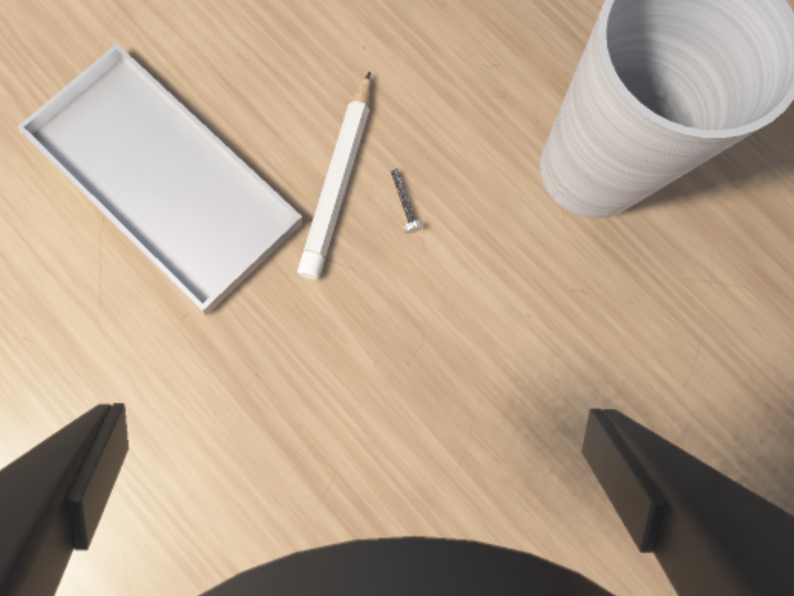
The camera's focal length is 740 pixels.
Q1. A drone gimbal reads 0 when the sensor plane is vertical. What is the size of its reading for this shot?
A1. 75°

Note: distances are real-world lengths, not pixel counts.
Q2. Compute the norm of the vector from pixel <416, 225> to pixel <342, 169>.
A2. 45 mm

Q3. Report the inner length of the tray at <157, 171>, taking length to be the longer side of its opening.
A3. 127 mm

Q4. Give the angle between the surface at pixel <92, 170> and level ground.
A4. 0°

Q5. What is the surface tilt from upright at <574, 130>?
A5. 6°

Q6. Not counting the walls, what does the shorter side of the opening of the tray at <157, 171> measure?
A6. 60 mm

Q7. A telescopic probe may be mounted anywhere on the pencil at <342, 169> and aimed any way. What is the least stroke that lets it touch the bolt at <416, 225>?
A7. 19 mm

